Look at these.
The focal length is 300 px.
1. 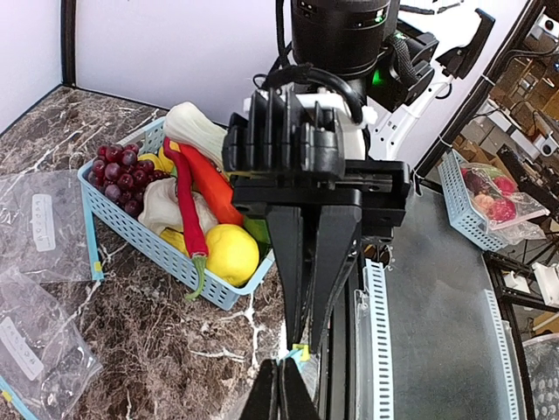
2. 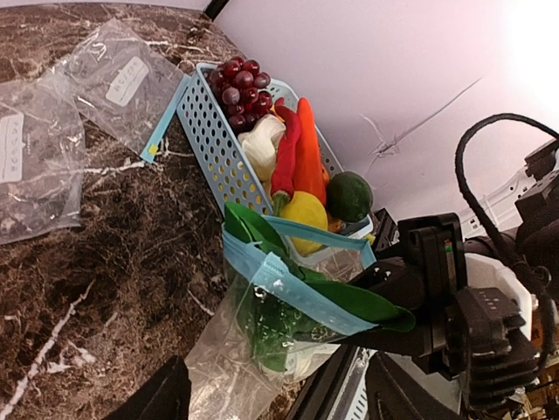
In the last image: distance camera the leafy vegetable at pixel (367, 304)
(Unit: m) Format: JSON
{"answer_m": 0.13}
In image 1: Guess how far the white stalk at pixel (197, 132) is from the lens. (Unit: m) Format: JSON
{"answer_m": 0.38}
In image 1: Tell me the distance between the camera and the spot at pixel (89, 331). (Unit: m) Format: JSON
{"answer_m": 0.31}
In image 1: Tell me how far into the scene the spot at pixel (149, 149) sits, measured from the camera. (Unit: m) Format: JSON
{"answer_m": 0.49}
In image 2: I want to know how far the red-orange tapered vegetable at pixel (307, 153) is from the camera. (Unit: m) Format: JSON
{"answer_m": 0.40}
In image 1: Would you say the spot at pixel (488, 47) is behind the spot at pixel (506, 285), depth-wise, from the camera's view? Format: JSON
{"answer": false}
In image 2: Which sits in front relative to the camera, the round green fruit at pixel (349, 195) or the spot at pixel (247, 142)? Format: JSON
{"answer": "spot at pixel (247, 142)"}
